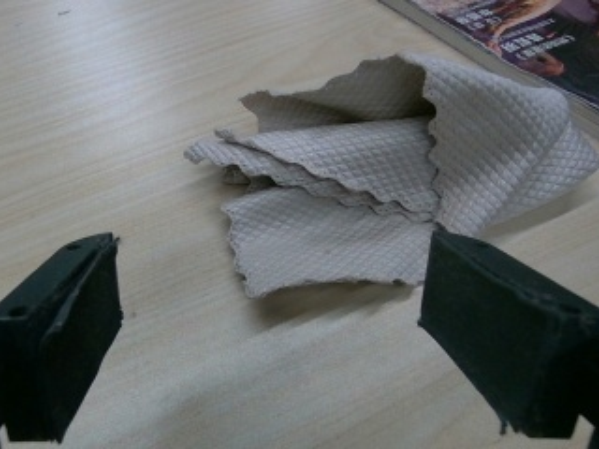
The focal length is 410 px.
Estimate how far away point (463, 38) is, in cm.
22.5
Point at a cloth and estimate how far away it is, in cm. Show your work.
Location: (422, 146)
Edges: (231, 218), (569, 121)
Span in pixels = √((569 − 231)² + (218 − 121)²) = 352 px
Real span ≈ 13.0 cm
Depth = focal length × real span ÷ span in pixels = 410 × 13.0 ÷ 352 = 15.1 cm
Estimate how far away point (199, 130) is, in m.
0.205
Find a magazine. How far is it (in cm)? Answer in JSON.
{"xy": [560, 42], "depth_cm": 21.8}
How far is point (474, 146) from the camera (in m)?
0.150
